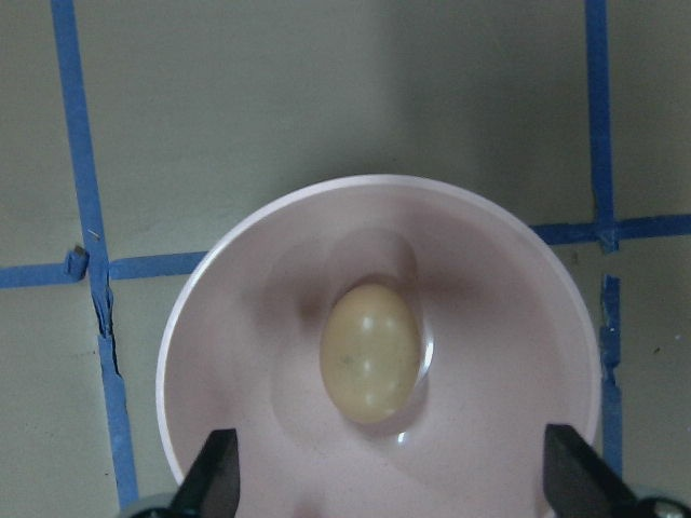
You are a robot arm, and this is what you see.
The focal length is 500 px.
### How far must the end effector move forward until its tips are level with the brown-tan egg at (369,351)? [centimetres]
about 4 cm

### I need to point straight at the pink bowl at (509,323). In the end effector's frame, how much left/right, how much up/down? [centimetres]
right: 5 cm, then up: 3 cm

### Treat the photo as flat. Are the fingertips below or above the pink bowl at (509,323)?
below

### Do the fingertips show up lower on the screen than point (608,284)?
yes

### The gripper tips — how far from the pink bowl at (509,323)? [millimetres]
about 78 mm

